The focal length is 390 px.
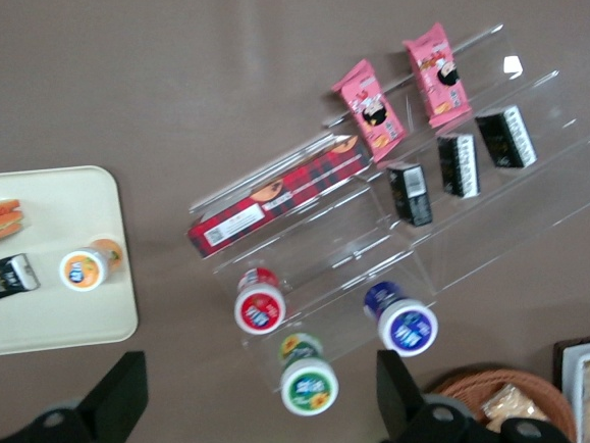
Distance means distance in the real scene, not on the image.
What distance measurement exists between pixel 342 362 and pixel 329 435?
135 mm

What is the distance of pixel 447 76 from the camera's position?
1.697ft

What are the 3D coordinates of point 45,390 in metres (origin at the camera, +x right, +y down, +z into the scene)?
(-0.390, 0.264, 0.604)

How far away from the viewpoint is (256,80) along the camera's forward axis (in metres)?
0.560

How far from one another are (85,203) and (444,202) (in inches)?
21.07

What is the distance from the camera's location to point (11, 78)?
1.725 ft

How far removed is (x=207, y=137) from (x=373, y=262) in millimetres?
312

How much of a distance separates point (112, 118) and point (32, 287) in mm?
268

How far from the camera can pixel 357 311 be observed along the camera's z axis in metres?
0.630

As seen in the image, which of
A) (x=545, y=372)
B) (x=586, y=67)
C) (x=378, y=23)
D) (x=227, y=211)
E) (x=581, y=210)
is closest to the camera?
(x=227, y=211)

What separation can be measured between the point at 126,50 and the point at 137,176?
17.4 cm

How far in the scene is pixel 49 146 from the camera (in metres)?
0.545

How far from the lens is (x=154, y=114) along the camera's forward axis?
1.817ft

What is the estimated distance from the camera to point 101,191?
0.561 metres

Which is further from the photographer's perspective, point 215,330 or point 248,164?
point 215,330

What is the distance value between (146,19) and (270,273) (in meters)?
0.386

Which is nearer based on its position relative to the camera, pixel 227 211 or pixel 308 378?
pixel 308 378

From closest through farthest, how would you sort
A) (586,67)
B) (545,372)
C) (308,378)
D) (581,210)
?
(308,378) → (586,67) → (581,210) → (545,372)

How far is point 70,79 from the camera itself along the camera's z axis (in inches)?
21.03

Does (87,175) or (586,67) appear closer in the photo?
(87,175)

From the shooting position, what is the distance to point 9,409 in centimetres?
60.3

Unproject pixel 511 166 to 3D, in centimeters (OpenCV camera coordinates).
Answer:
(26.7, -6.8, 48.6)

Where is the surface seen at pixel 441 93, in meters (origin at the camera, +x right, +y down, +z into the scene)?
(0.195, -0.171, 0.522)
